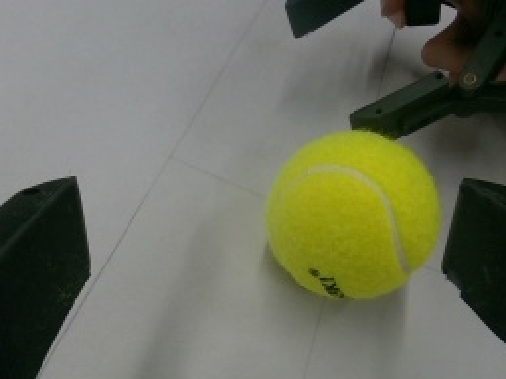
The estimated width of the fuzzy yellow-green tennis ball near (350, 206) is 62 millimeters.
The distance between the camera and the fuzzy yellow-green tennis ball near (350, 206) comes out to 143 millimeters.
